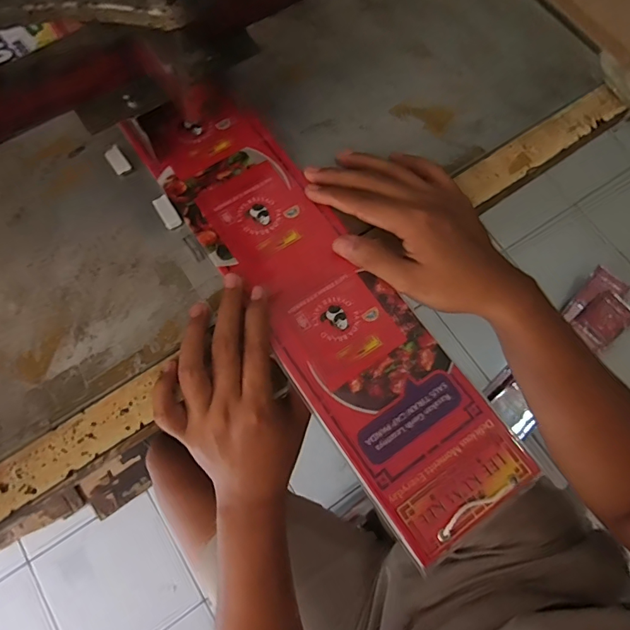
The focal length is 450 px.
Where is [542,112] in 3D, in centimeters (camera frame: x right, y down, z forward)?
(21.2, -18.8, 42.2)

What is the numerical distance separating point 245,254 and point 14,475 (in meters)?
0.223

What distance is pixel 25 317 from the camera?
1.113 ft

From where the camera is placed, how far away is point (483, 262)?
0.347 m

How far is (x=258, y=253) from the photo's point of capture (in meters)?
0.359

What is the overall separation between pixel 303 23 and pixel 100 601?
124.5cm

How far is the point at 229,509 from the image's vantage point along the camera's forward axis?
35.2 centimetres

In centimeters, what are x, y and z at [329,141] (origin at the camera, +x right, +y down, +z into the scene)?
(1.3, -15.4, 40.1)

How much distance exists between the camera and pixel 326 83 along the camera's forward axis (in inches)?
16.94

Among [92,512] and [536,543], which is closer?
[536,543]

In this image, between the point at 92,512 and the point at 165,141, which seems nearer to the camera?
the point at 165,141

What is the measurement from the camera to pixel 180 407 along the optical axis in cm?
32.4

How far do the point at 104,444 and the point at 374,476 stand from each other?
189 mm

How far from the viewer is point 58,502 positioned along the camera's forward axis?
3.658ft

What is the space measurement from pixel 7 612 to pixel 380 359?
1223mm

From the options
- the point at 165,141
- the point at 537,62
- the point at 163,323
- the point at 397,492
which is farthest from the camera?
the point at 537,62

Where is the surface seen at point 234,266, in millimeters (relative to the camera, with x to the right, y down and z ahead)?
(-63, -38, 355)

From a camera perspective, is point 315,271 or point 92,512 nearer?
point 315,271

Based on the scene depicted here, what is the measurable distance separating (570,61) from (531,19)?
0.200 feet

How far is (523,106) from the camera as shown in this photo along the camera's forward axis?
426mm

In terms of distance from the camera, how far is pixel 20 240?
359 millimetres

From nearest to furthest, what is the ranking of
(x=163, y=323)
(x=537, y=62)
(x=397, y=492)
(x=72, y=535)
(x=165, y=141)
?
1. (x=397, y=492)
2. (x=163, y=323)
3. (x=165, y=141)
4. (x=537, y=62)
5. (x=72, y=535)

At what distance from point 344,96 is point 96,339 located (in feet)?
0.994
